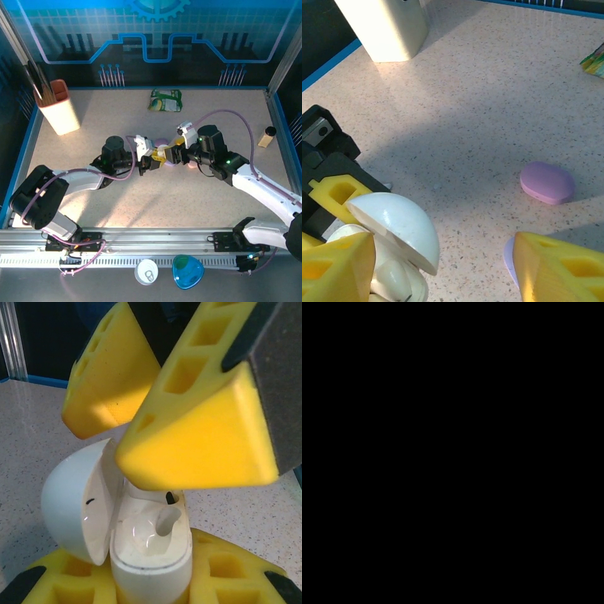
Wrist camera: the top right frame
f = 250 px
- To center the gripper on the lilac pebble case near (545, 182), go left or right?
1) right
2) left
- 1
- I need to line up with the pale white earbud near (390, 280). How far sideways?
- Left: 2.0 cm
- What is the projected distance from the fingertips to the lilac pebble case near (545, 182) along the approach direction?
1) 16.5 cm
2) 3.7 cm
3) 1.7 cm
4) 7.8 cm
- 1
